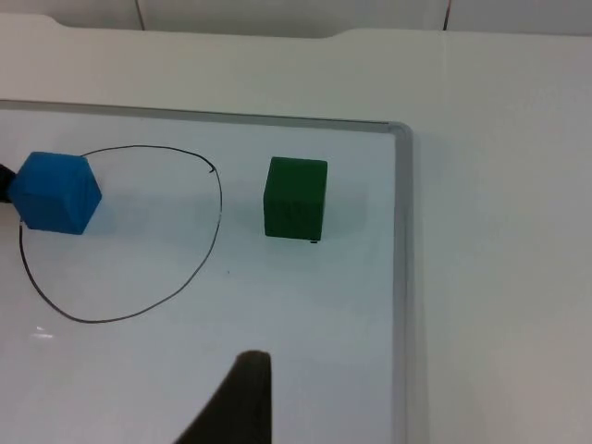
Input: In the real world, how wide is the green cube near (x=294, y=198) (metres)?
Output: 0.050 metres.
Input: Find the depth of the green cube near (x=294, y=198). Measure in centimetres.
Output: 45.0 centimetres.
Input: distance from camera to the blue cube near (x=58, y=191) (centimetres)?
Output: 45.5 centimetres.
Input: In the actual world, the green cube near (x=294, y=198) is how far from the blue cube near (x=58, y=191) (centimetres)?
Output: 18.9 centimetres.
